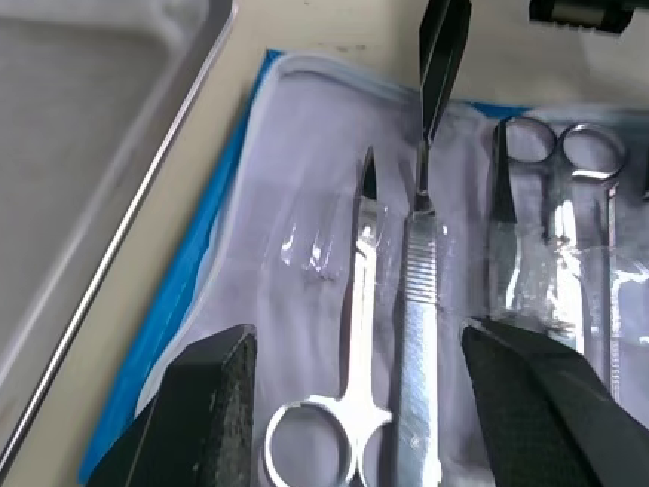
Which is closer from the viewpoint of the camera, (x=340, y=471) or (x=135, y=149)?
(x=340, y=471)

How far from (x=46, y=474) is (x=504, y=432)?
11.7cm

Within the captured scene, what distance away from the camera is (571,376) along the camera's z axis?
74 millimetres

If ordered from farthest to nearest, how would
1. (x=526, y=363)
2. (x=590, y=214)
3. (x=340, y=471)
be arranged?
1. (x=590, y=214)
2. (x=340, y=471)
3. (x=526, y=363)

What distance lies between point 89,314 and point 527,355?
0.14m

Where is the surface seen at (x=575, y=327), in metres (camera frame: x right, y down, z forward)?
(0.073, 0.024, 0.170)

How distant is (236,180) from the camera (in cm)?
19.8

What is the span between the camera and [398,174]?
20.7 cm

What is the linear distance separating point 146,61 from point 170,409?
0.21 meters

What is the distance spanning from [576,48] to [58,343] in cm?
23.0

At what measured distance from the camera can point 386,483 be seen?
14.2cm

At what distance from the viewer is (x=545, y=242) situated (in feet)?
0.62

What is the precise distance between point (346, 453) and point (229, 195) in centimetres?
9.4

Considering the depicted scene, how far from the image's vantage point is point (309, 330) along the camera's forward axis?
0.554 feet

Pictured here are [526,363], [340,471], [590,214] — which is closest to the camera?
[526,363]

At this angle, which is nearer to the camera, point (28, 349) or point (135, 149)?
point (28, 349)

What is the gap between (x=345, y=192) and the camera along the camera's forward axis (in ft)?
0.66

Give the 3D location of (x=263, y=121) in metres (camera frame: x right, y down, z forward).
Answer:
(-0.023, -0.045, 0.219)

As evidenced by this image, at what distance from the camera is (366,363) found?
0.525ft

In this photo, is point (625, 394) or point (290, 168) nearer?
point (625, 394)

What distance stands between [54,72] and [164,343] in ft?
0.49

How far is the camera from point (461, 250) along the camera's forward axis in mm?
187

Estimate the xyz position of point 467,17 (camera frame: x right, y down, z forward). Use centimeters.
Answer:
(5.1, -8.0, 21.4)
